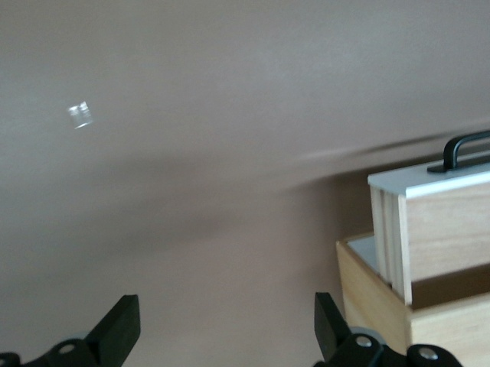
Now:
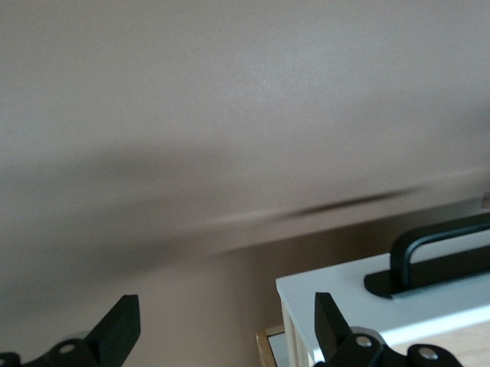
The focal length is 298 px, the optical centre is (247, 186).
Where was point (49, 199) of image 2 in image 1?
[203, 140]
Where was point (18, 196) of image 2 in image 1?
[185, 139]
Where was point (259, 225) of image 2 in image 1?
[340, 159]
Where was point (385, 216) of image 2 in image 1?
[433, 153]
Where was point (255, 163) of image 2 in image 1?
[338, 113]
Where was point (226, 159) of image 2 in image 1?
[318, 111]
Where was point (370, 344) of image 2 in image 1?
on the gripper
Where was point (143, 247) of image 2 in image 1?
[261, 175]
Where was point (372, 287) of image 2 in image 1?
[432, 170]
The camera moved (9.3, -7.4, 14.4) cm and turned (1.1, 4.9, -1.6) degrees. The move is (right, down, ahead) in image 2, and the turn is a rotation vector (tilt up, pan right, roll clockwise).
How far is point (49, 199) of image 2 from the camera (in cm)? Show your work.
Same point in image 1: (203, 140)
Lens distortion: small
Without the rotation = (203, 140) rotated by (-1.1, -4.9, 1.6) degrees = (178, 144)
Disparity in x = 178 − 49 = 129 px
Pixels from centre = 178 − 247 = -69 px
Depth = (focal length × move right − pixels from centre × move ahead) ÷ disparity = (298 × 9.3 − (-69) × 14.4) ÷ 129 = (2771.4 − (-993.6)) ÷ 129 = 3765 ÷ 129 = 29.2 cm
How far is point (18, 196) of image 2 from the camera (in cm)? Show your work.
Same point in image 1: (185, 139)
Lens distortion: small
Without the rotation = (185, 139) rotated by (-1.1, -4.9, 1.6) degrees = (159, 142)
Disparity in x = 159 − 18 = 141 px
Pixels from centre = 159 − 247 = -88 px
Depth = (focal length × move right − pixels from centre × move ahead) ÷ disparity = (298 × 9.3 − (-88) × 14.4) ÷ 141 = (2771.4 − (-1267.2)) ÷ 141 = 4038.6 ÷ 141 = 28.6 cm
